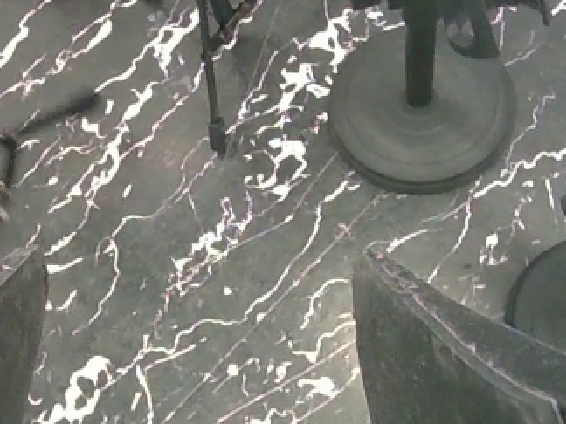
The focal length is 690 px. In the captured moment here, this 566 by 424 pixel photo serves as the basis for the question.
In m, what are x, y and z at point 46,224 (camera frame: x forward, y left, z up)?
(0.475, 0.169, -0.009)

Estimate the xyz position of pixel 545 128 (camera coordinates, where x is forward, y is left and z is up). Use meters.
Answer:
(0.438, -0.160, 0.052)

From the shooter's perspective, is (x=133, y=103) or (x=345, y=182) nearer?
(x=345, y=182)

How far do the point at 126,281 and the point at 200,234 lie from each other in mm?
58

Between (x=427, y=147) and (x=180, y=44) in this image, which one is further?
(x=180, y=44)

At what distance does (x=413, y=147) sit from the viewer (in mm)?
428

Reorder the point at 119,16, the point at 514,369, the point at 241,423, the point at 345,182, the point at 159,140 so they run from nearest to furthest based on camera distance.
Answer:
the point at 514,369
the point at 241,423
the point at 345,182
the point at 159,140
the point at 119,16

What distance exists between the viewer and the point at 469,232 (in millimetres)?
427

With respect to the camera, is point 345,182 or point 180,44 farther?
point 180,44

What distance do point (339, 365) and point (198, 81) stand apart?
0.219 m

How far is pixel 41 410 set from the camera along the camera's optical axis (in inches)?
17.21

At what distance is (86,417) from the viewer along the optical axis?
0.432 meters

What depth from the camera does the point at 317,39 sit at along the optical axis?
1.579ft

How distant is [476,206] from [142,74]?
250 millimetres

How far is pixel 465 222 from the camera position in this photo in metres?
0.430

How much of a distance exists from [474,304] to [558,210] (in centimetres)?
7.5

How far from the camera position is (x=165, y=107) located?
0.486 m

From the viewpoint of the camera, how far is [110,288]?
45.3cm

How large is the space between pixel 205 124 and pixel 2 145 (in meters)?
0.160

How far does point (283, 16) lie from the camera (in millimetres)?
492

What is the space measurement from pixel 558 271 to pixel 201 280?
210 mm

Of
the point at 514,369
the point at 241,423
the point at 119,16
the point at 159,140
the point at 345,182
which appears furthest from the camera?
the point at 119,16

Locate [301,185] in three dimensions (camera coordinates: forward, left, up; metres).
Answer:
(0.453, -0.011, 0.017)
